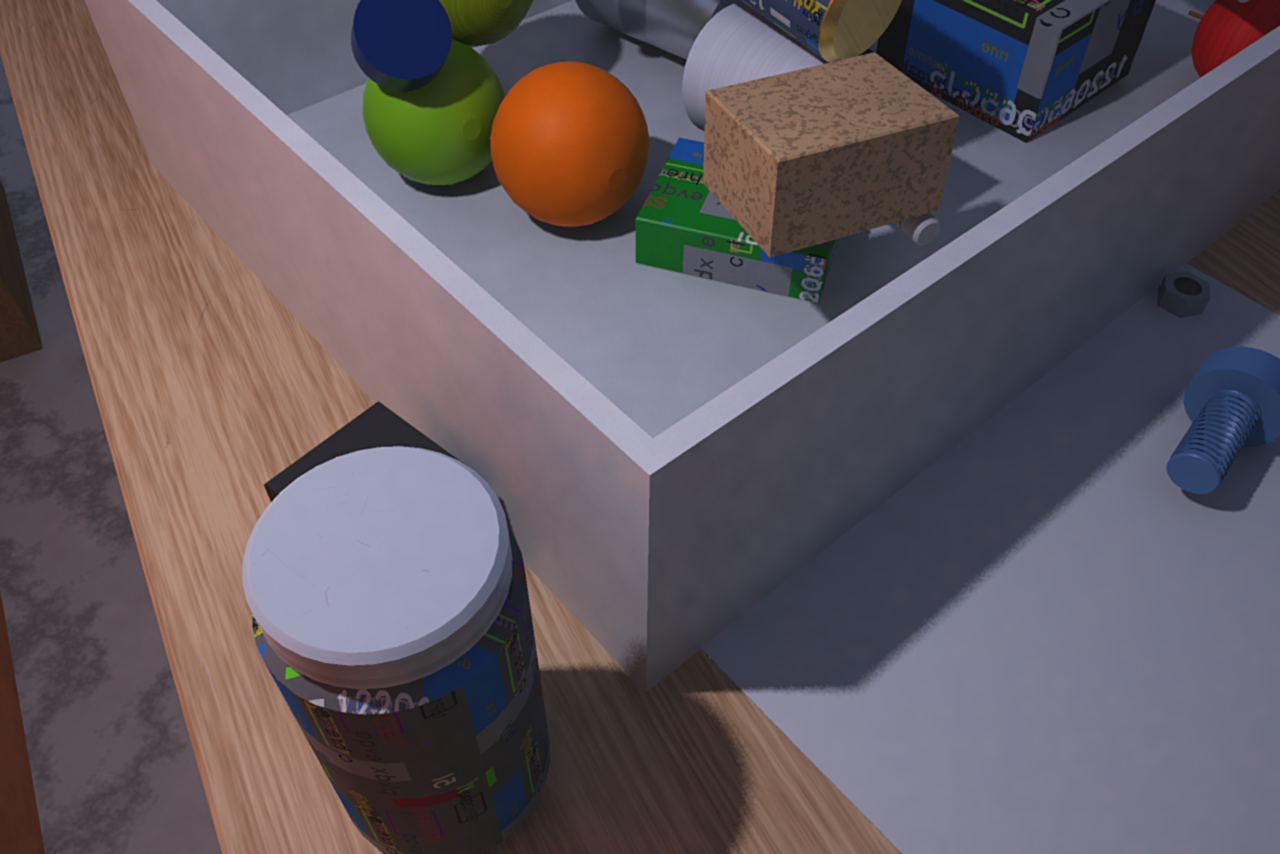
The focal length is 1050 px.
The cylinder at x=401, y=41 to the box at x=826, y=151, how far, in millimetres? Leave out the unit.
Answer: 211
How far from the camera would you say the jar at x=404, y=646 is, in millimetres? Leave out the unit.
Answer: 228
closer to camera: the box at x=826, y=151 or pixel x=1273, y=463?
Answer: box at x=826, y=151
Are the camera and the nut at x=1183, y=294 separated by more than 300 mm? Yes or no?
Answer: yes
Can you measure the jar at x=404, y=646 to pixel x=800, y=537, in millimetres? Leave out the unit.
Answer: 179
